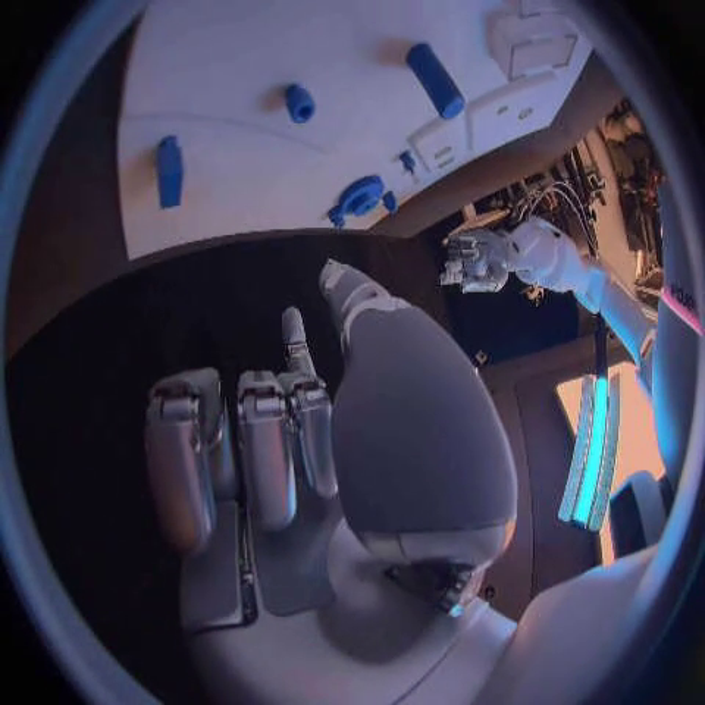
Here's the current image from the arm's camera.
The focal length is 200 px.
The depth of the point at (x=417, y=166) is 206 millimetres.
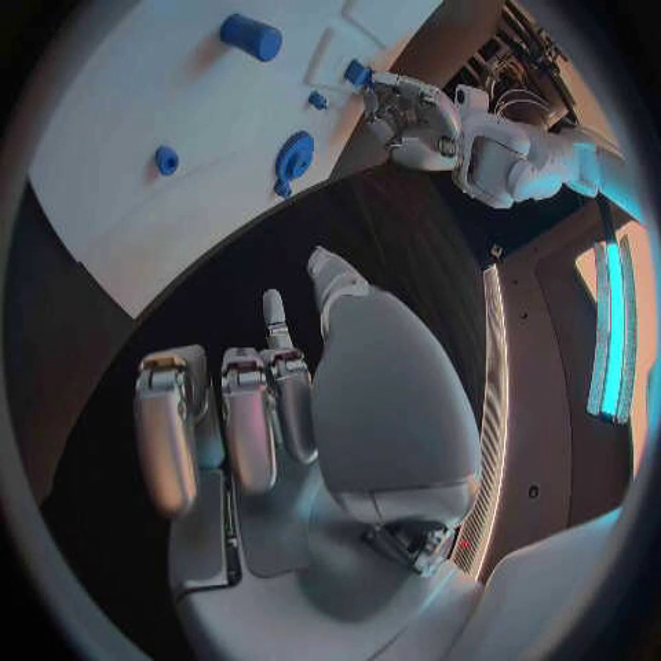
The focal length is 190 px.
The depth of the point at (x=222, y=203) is 166 millimetres.
